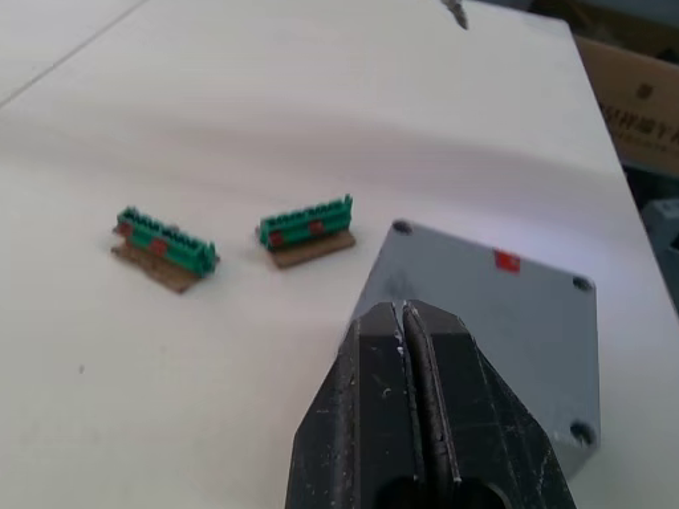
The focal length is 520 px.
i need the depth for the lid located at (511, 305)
17.9 centimeters.
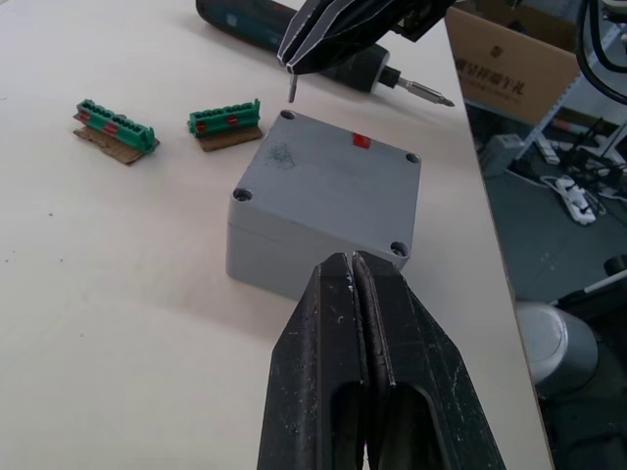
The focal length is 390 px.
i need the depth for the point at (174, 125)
25.5 centimeters.
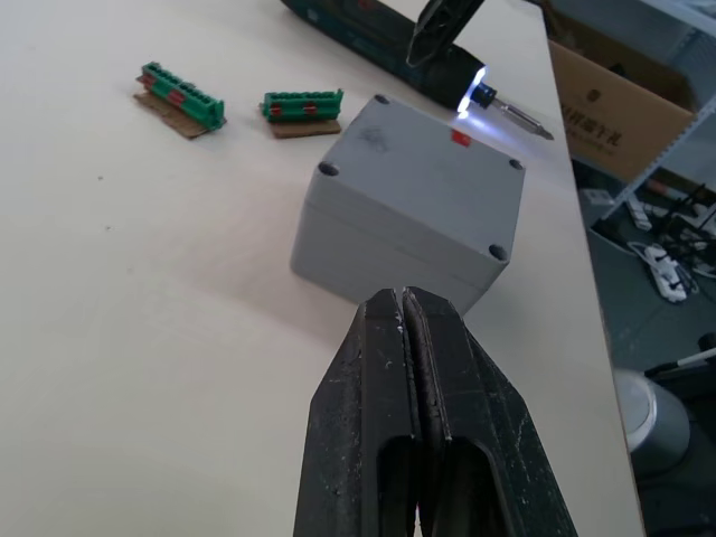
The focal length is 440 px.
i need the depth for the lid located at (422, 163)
18.2 centimeters.
